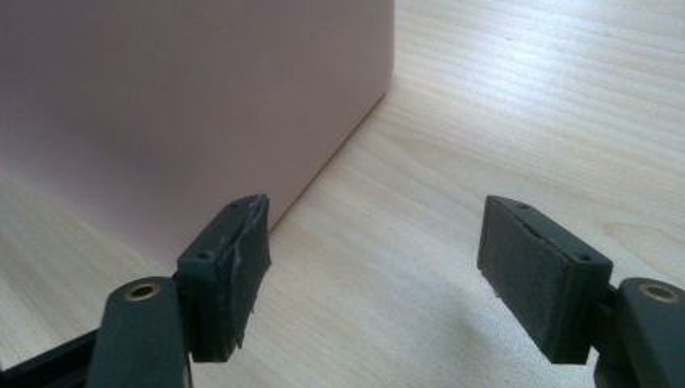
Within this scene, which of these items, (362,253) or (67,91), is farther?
(362,253)

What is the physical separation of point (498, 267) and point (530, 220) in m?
0.017

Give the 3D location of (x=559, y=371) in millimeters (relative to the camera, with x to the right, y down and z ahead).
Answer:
(71, 58, 114)

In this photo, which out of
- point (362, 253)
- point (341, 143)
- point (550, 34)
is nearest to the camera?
point (362, 253)

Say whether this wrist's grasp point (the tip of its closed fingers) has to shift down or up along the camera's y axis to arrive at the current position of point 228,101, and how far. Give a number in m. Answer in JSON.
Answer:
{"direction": "up", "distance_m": 0.031}

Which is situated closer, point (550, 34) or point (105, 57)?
point (105, 57)

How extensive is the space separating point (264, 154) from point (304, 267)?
0.053 metres

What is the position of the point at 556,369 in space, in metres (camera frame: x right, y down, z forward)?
(0.071, 0.058, 0.114)

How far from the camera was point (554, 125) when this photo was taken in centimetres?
16.4

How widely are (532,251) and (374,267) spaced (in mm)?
74

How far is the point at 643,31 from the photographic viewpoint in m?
0.185

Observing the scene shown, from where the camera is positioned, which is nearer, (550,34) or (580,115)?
(580,115)

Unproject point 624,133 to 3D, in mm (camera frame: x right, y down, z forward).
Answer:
(126, -27, 156)

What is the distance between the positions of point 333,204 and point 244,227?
0.082 m

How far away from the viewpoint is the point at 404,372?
121 millimetres

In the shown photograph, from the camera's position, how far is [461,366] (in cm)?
11.9

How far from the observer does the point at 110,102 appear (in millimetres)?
69

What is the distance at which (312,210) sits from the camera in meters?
0.159

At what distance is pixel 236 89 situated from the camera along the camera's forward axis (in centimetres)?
9.2

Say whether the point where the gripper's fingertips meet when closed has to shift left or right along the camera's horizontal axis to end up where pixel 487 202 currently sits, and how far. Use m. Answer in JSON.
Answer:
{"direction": "right", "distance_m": 0.031}

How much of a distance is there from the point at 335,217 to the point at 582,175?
4.23 inches

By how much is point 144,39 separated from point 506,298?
0.325 feet

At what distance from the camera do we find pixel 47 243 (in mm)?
172

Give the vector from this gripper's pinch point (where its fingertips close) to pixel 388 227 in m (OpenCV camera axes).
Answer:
(0.011, 0.008, 0.037)

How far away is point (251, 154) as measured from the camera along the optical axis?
110mm

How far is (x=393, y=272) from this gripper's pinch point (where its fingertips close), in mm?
38

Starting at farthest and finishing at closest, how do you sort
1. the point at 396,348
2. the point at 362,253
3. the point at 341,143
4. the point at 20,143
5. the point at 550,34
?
1. the point at 550,34
2. the point at 341,143
3. the point at 362,253
4. the point at 396,348
5. the point at 20,143
